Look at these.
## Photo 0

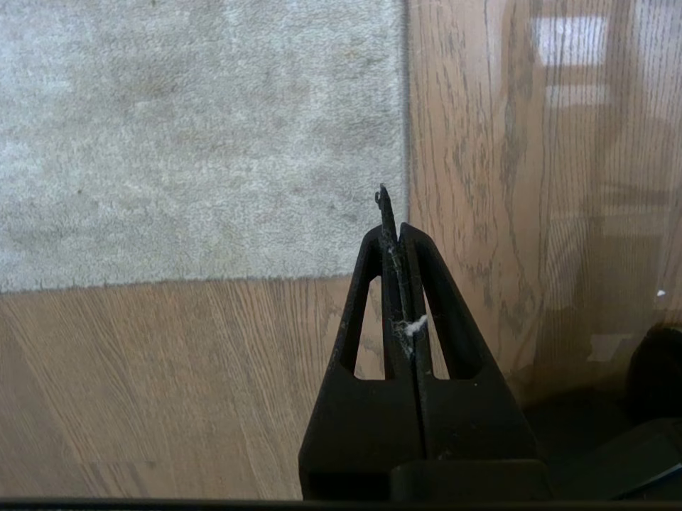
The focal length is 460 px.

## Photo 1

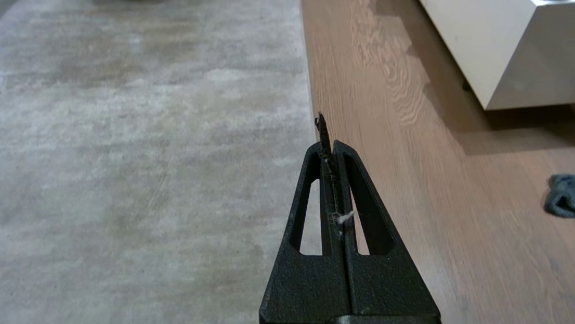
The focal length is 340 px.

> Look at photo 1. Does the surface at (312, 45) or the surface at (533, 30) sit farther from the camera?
surface at (312, 45)
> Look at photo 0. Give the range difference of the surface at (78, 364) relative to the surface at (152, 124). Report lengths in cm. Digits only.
14.2
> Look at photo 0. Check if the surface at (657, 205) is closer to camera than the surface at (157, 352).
yes
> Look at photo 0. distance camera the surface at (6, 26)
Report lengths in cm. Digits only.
42.0
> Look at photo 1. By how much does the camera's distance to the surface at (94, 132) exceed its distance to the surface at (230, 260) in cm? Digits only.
30.4
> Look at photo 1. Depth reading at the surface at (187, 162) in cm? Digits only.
98.8
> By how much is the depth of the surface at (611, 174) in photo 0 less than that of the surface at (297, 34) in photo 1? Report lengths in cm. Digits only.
93.2
